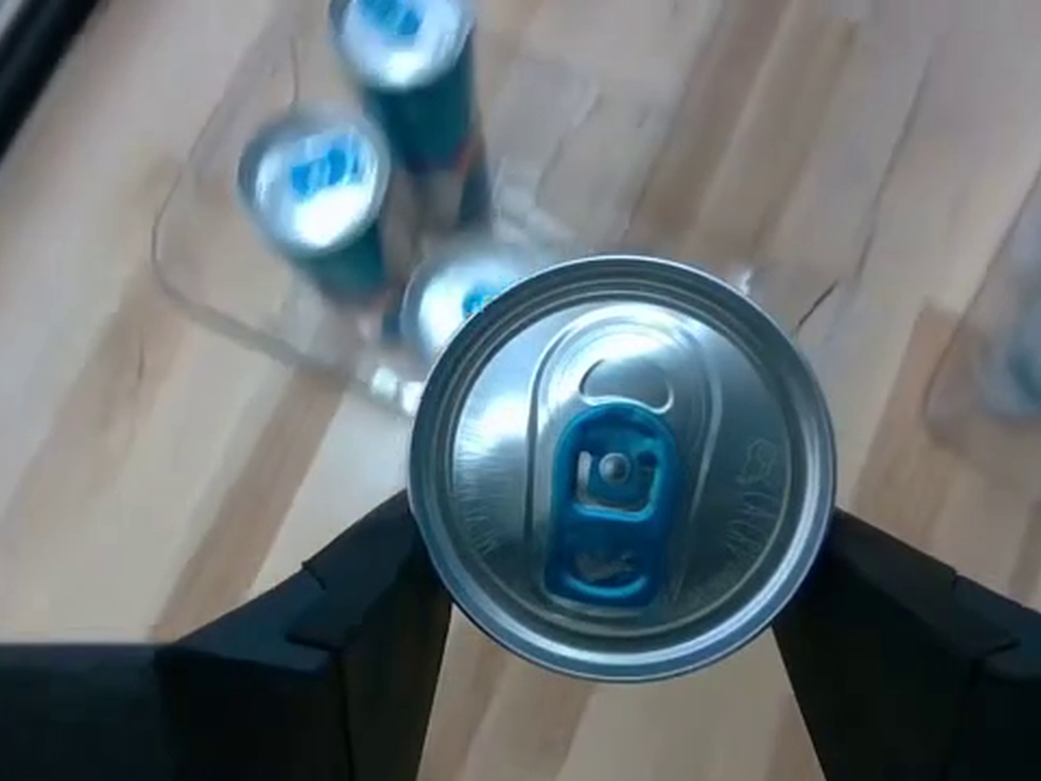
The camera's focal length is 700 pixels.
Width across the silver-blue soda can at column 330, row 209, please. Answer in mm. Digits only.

46

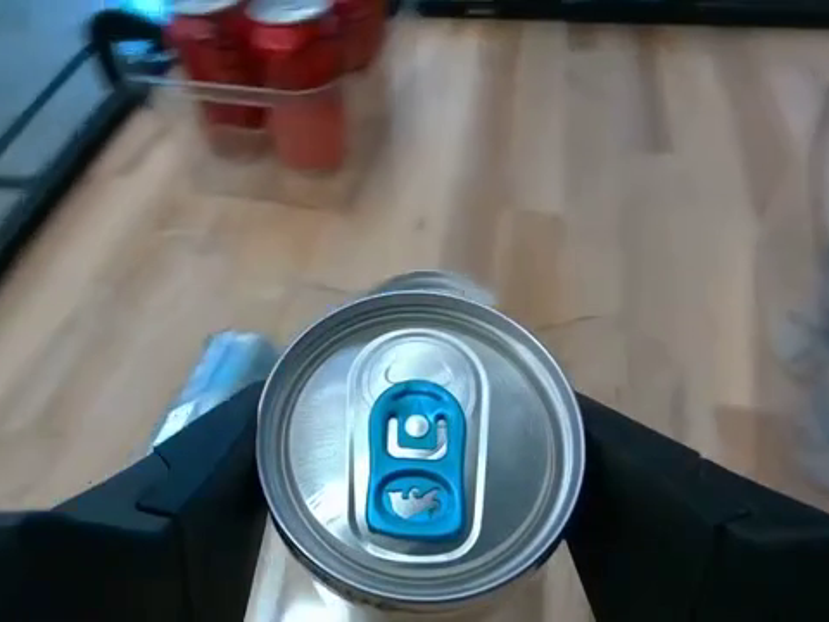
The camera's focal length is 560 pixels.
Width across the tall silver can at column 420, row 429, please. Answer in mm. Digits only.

51

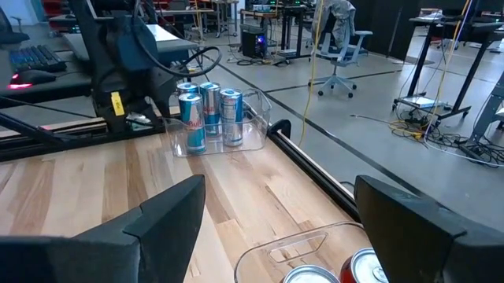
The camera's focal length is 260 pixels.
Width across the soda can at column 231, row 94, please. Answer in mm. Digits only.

50

